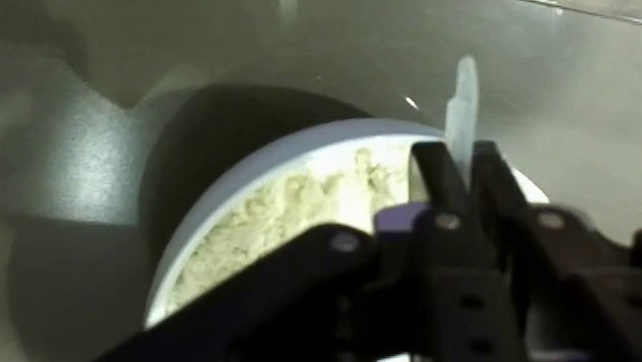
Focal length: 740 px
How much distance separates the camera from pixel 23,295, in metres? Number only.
0.298
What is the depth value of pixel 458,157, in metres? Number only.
0.171
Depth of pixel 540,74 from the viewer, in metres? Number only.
0.320
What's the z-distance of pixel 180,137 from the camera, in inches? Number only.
11.5
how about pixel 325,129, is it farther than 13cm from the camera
yes
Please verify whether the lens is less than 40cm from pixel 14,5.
yes
